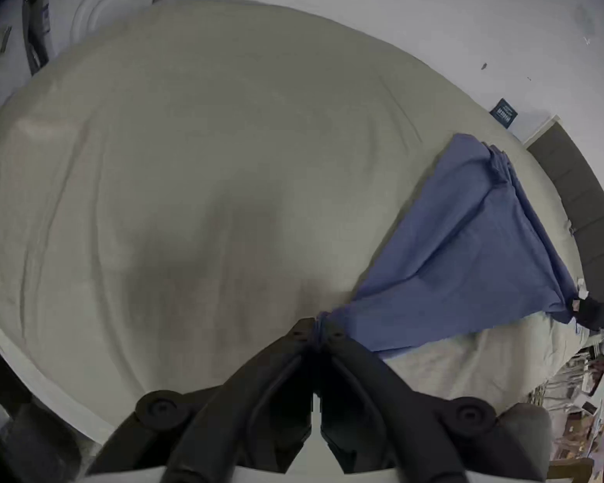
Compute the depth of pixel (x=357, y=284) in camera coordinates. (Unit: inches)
Approx. 6.0 in
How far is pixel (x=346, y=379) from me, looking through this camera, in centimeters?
Approx. 7.1 cm
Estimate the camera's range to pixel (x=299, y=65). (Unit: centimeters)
Approx. 25.8 cm
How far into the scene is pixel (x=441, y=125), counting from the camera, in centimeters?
Approx. 31.9 cm
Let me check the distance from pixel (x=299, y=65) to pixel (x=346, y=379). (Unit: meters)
Approx. 0.364 m
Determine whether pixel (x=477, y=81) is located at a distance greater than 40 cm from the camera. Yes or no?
Yes
